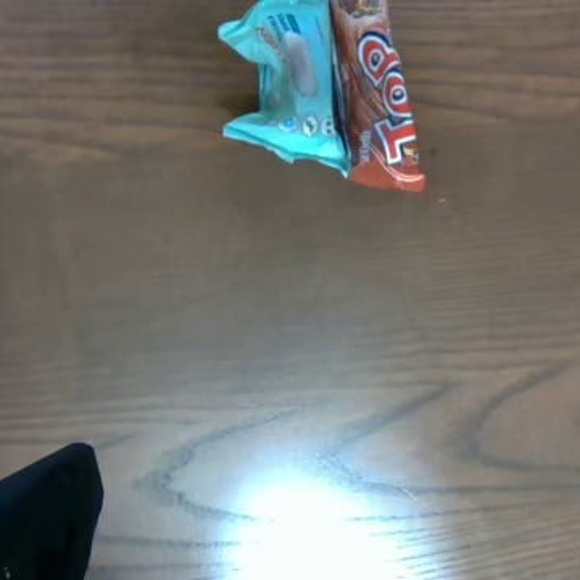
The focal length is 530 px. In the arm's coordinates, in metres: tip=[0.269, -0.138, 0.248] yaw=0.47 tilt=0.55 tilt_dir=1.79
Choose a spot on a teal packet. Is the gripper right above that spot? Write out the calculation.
Teal packet: at (279, 37)
Where the gripper would land: (284, 369)
Gap right in the picture ≈ -0.009 m
Gap up in the picture ≈ 0.203 m
Picture right, in the arm's axes = (cos(yaw), sin(yaw)) = (cos(0.47), sin(0.47)) = (0.892, 0.453)
Picture up, in the arm's axes = (-sin(yaw), cos(yaw)) = (-0.453, 0.892)
Move = gap right × picture right + gap up × picture up = -0.009 × (0.892, 0.453) + 0.203 × (-0.453, 0.892) = (-0.100, 0.177) m
New position = tip + move = (0.269, -0.138) + (-0.100, 0.177) = (0.169, 0.039) m
Length of the move = √((-0.100)² + 0.177²) = 0.203 m
Lined up (within 0.02 m)? 0.203 ≥ 0.02, so no
